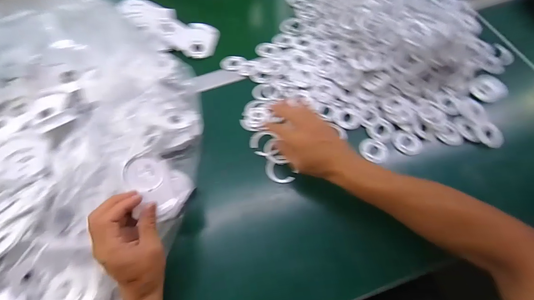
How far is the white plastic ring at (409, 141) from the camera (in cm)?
46.0
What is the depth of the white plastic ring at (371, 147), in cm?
45.8
